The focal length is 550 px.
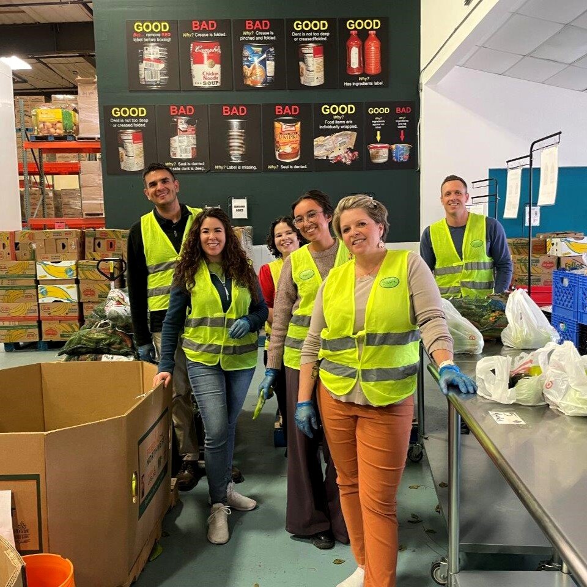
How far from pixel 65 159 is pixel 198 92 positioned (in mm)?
4469

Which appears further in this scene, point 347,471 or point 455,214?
point 455,214

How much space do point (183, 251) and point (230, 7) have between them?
487cm

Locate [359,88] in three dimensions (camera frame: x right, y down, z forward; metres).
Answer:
(0.78, -2.42, 6.47)

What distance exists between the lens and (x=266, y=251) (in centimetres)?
673

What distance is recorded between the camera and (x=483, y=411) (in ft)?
5.32

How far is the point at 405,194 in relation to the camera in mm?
6590

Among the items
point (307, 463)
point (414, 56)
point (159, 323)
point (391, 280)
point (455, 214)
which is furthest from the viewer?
point (414, 56)

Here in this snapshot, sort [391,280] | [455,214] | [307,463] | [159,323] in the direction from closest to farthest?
[391,280], [307,463], [159,323], [455,214]

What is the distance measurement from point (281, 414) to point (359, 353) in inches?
57.8

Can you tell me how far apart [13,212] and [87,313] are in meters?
2.90

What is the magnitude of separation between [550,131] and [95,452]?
6.42 meters

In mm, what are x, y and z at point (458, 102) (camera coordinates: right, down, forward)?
(1906, -2202, 6328)

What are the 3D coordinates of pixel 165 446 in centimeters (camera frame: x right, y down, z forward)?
(-60, 72, 259)

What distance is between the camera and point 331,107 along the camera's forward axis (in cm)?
647

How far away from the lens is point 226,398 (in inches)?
105

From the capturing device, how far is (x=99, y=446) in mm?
1929

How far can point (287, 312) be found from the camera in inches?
98.4

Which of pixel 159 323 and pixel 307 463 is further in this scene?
pixel 159 323

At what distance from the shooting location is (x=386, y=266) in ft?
6.28

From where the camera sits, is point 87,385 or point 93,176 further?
point 93,176

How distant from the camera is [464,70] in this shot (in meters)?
6.30

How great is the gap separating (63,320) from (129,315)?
3366mm
